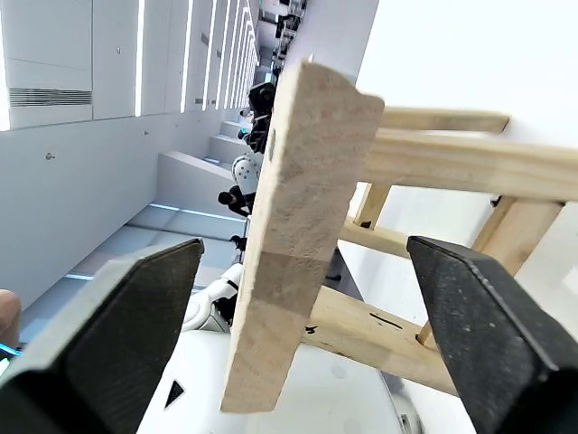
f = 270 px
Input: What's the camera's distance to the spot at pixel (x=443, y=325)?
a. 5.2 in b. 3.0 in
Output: b
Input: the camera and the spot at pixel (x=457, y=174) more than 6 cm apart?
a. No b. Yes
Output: b
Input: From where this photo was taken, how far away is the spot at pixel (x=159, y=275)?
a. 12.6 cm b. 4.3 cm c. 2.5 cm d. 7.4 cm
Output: d
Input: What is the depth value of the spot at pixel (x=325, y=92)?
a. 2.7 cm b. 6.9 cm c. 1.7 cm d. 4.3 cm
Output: b
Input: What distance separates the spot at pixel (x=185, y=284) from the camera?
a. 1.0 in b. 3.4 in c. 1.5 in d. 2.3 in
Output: b
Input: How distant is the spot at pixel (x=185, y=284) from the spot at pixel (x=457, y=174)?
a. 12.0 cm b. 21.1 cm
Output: a
